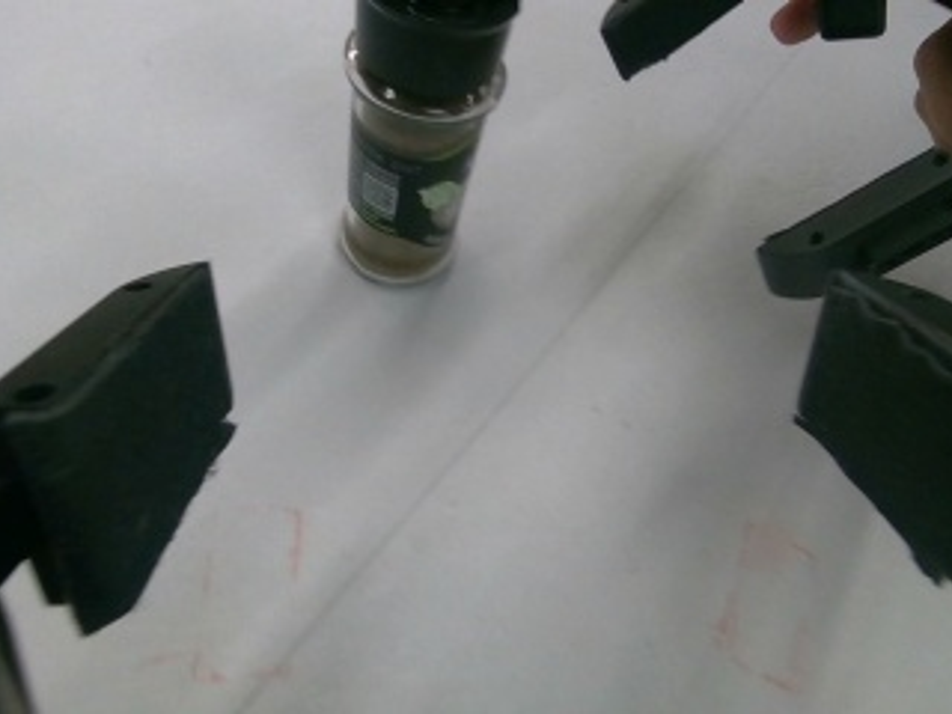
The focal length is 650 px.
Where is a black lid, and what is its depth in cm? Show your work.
Pixel: (429, 40)
Endpoints: (358, 50), (501, 50)
Span in the image = 501 − 358 = 143 px
Physical span ≈ 3.3 cm
Depth = focal length × physical span / span in the image = 650 × 3.3 / 143 = 15.0 cm
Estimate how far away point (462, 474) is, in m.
0.196
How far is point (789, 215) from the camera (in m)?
0.284
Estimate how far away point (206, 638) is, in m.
0.162
